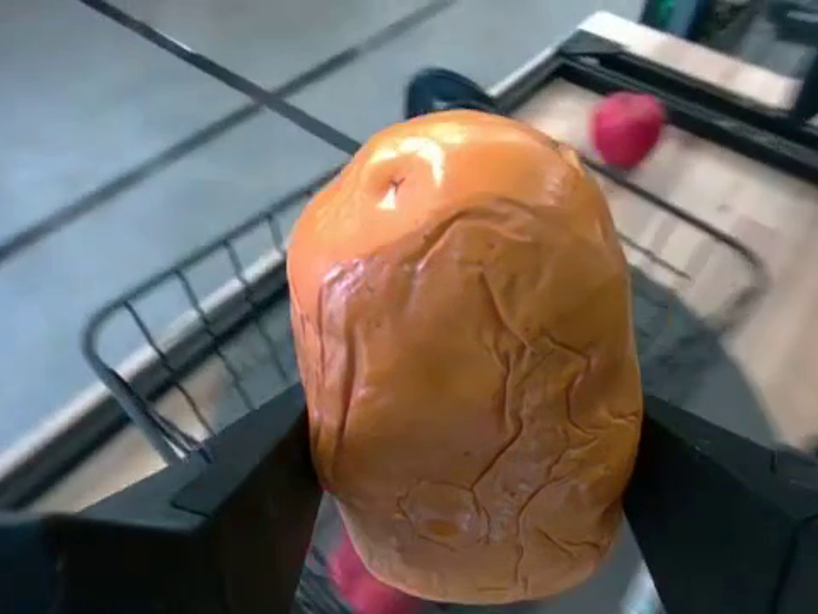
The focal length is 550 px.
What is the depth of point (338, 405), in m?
0.081
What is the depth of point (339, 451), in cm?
8.4
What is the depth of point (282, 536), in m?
0.077
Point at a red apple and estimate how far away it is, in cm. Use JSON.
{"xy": [629, 113], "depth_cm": 49.2}
